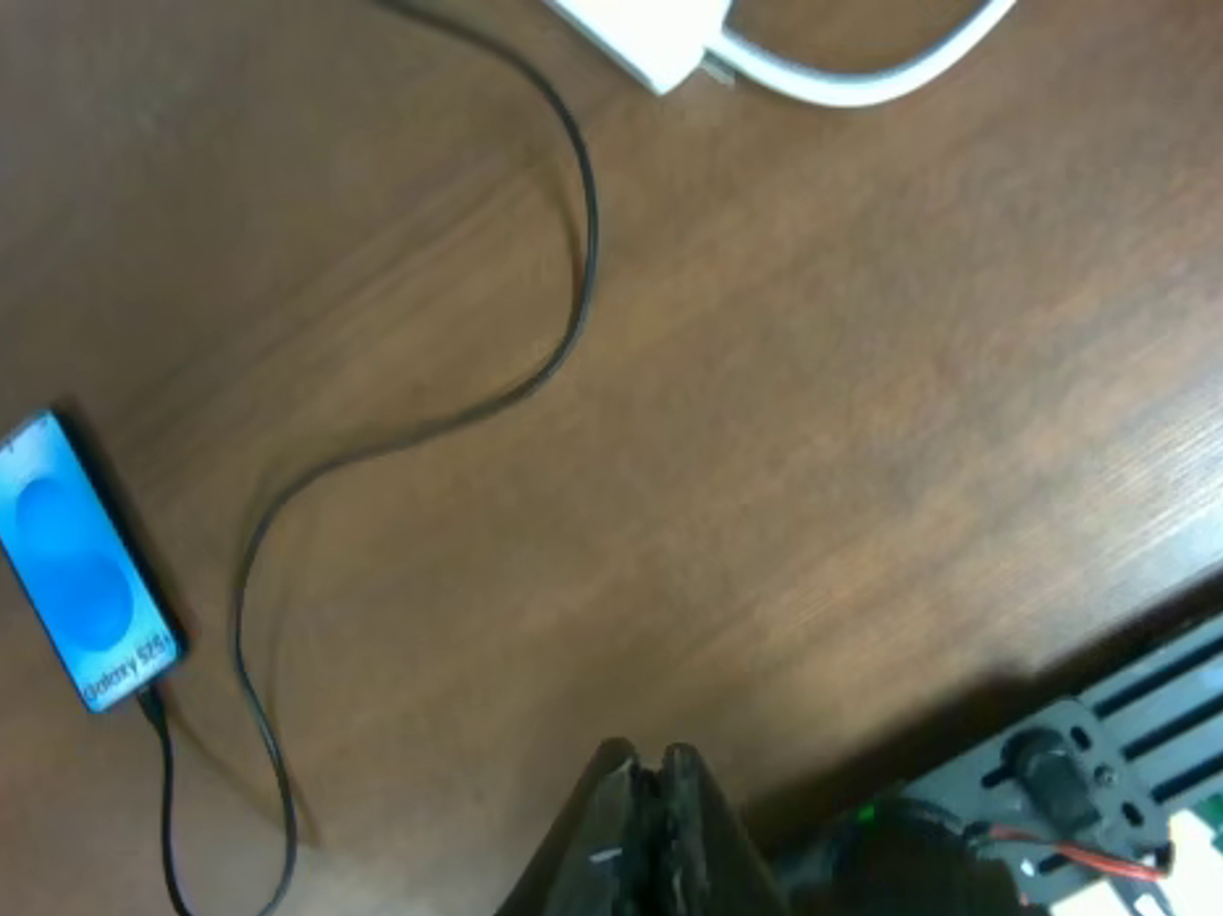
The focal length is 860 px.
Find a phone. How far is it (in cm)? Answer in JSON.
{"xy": [53, 523], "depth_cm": 46.4}
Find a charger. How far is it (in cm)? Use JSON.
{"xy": [644, 38], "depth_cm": 37.2}
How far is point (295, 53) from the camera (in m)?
0.439
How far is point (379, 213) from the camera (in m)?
0.429
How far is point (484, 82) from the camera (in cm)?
41.5
